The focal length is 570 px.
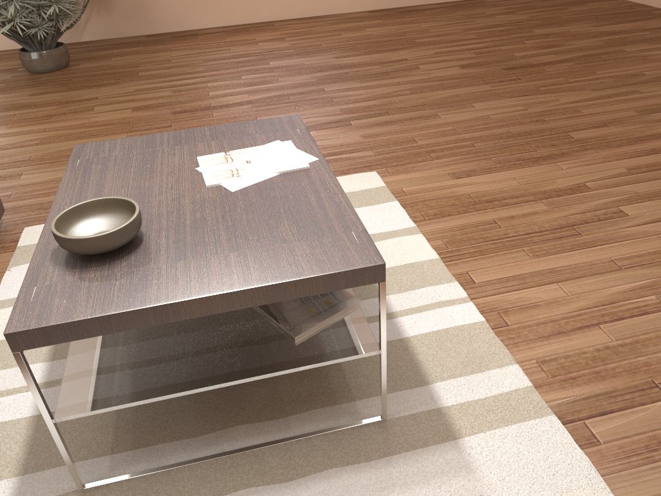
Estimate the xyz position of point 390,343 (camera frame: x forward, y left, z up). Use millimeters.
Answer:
(1929, -203, -323)

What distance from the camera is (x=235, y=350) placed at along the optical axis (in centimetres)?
156

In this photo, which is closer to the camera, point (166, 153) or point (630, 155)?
point (166, 153)

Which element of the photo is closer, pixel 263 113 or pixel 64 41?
pixel 263 113

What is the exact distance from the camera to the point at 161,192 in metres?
1.75

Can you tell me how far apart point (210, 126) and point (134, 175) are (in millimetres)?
452

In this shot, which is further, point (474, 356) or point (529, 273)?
point (529, 273)

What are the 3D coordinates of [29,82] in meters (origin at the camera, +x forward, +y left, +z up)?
(5.01, 2.63, 1.44)

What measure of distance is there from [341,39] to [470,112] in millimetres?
2401

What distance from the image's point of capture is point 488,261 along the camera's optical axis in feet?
7.61

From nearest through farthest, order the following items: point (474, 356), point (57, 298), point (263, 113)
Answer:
point (57, 298)
point (474, 356)
point (263, 113)

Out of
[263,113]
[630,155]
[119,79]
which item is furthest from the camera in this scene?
[119,79]

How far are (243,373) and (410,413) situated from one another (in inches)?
20.5

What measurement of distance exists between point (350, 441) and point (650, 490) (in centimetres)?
77

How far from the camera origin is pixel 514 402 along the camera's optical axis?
169cm

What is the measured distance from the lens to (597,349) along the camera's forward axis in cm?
187

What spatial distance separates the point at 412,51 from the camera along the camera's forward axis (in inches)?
203

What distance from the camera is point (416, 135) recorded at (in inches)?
137

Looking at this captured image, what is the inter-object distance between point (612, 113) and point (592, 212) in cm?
135

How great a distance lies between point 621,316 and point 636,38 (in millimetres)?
4100

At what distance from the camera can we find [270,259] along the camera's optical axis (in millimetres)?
1402

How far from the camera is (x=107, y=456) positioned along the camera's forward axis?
1607 mm

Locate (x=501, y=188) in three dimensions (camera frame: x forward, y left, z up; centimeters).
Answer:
(284, -85, 29)
